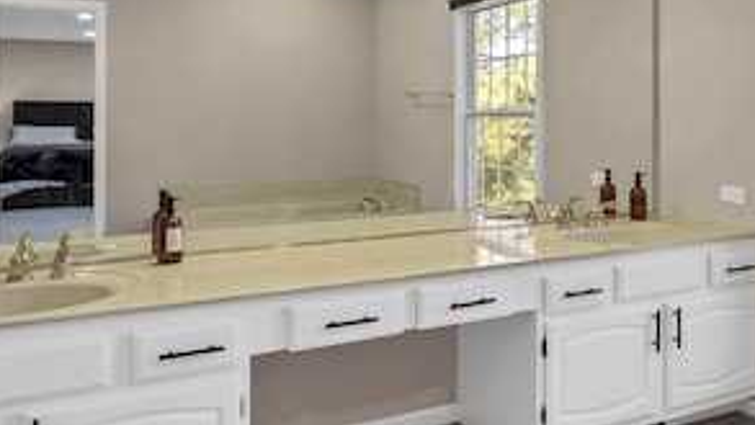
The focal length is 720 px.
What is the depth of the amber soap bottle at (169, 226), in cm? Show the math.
Endpoints: (167, 189), (167, 264)
Actual size ≈ 23.7 cm
Size in pixels = 264 - 189 = 75 px
Depth = focal length · actual size / size in pixels = 720 · 23.7 / 75 = 227.5 cm
